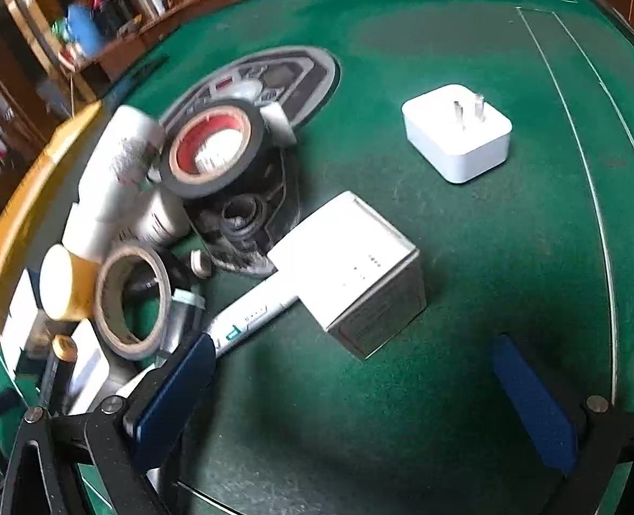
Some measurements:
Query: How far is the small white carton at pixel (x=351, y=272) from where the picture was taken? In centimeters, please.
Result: 8.8 cm
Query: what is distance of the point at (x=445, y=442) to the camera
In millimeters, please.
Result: 96 mm
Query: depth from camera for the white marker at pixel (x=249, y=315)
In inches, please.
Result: 5.3 in
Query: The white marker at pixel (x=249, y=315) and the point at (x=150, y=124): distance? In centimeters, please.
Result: 10.6 cm
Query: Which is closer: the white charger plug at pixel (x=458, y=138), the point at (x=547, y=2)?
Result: the white charger plug at pixel (x=458, y=138)
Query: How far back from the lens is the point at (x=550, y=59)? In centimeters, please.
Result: 17.8 cm
